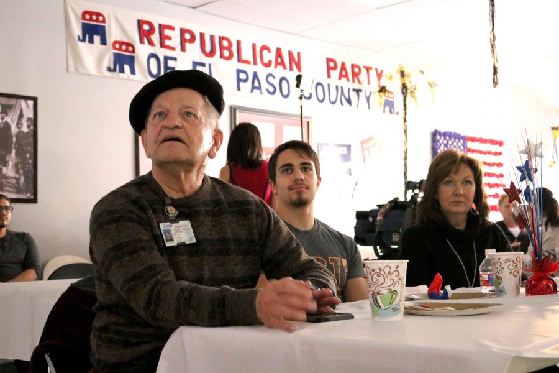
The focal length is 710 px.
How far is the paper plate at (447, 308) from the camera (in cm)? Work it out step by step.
Endpoints: (404, 307), (500, 307)
True span ≈ 20.2 cm
Apparent span = 500 − 404 = 96 px
Depth = focal length × true span / apparent span = 710 × 20.2 / 96 = 149.4 cm
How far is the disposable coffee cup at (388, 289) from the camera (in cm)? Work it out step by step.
Endpoints: (385, 260), (385, 320)
True span ≈ 11.6 cm
Apparent span = 320 − 260 = 60 px
Depth = focal length × true span / apparent span = 710 × 11.6 / 60 = 137.3 cm
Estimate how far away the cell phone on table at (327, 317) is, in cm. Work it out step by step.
Endpoints: (306, 318), (354, 315)
True span ≈ 9.2 cm
Apparent span = √((354 − 306)² + (318 − 315)²) = 48 px
Depth = focal length × true span / apparent span = 710 × 9.2 / 48 = 136.1 cm
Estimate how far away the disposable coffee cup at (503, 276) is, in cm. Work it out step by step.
Endpoints: (506, 251), (506, 296)
True span ≈ 12.0 cm
Apparent span = 296 − 251 = 45 px
Depth = focal length × true span / apparent span = 710 × 12.0 / 45 = 189.3 cm
